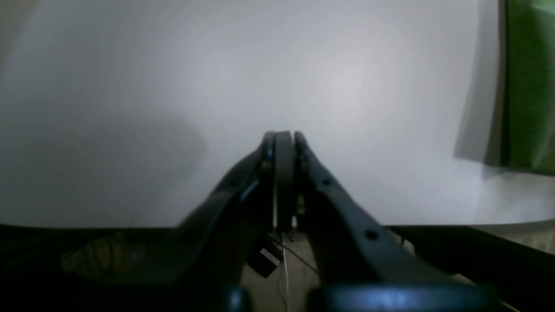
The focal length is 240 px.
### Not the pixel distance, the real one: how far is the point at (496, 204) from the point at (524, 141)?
Roughly 4.7 cm in a straight line.

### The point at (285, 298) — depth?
It's about 94.5 cm away.

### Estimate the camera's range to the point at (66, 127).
That's 16.7 cm.

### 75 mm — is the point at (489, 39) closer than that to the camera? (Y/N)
N

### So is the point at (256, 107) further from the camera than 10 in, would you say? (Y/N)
N

